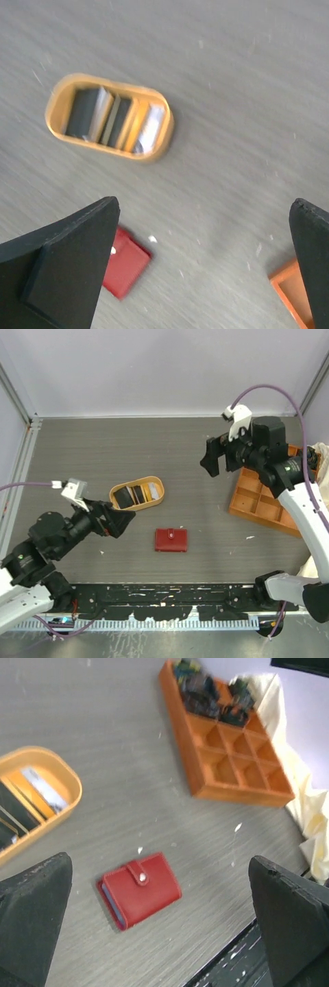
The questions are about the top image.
Relative to the jaws, the side-to-side position of the card holder at [124, 264] is 11.3 centimeters left.
Ignoring sideways offset, the card holder at [124, 264] is ahead of the fingertips along the tool axis by 8.1 centimeters.
